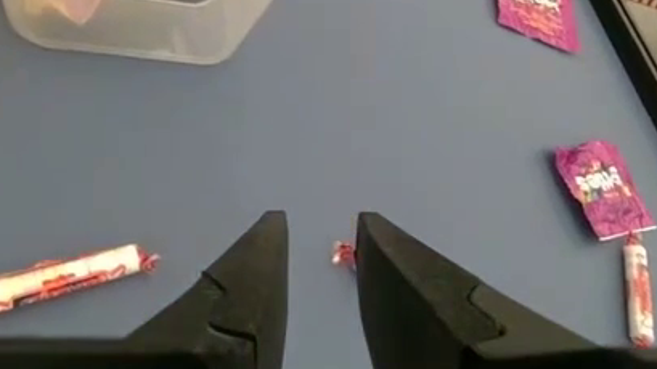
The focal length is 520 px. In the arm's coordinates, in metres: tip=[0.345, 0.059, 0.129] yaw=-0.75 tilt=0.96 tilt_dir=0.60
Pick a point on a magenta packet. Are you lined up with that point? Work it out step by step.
Magenta packet: at (588, 162)
Where the gripper would land if it went straight down: (201, 350)
Gap right in the picture ~ 0.269 m
Gap up in the picture ~ 0.144 m
Picture right, in the arm's axes = (cos(yaw), sin(yaw)) = (cos(-0.75), sin(-0.75)) = (0.732, -0.682)
Picture up, in the arm's axes = (-sin(yaw), cos(yaw)) = (0.682, 0.732)
Move = gap right * picture right + gap up * picture up = 0.269 * (0.732, -0.682) + 0.144 * (0.682, 0.732) = (0.295, -0.078) m
New position = tip + move = (0.345, 0.059) + (0.295, -0.078) = (0.640, -0.019) m
Distance to move = sqrt(0.295**2 + (-0.078)**2) = 0.305 m
Lined up (within 0.02 m)? 0.305 >= 0.02, so no
